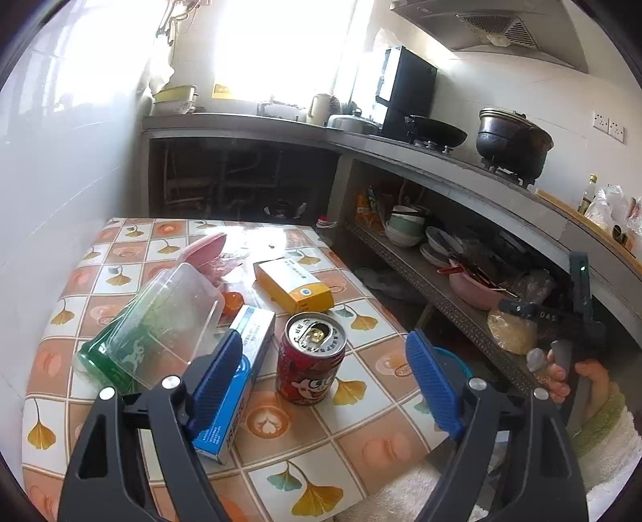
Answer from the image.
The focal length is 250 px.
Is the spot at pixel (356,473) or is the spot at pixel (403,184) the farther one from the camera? The spot at pixel (403,184)
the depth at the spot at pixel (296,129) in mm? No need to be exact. 1100 mm
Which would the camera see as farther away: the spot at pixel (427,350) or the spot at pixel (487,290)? The spot at pixel (487,290)
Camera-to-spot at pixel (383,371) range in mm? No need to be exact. 307 mm
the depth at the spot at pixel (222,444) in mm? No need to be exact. 157 mm
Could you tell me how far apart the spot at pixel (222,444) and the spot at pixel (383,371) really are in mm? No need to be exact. 225 mm
